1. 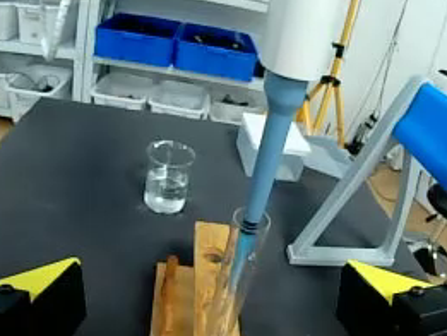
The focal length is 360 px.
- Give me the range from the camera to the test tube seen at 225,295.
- About 0.2 metres from the camera.
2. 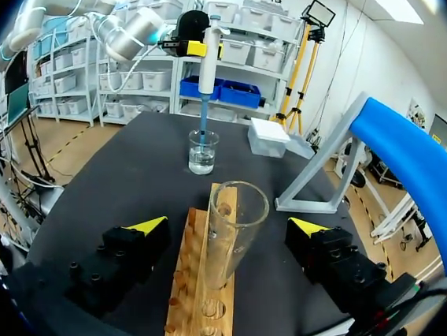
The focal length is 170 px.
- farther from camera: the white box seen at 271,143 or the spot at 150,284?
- The white box seen at 271,143 is farther.
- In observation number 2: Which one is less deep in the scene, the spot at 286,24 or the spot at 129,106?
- The spot at 286,24 is in front.
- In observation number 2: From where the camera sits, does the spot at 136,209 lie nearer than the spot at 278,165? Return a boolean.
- true
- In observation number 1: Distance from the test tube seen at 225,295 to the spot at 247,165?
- Somewhere around 0.4 metres.
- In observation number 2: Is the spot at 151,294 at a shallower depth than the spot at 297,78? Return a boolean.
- true
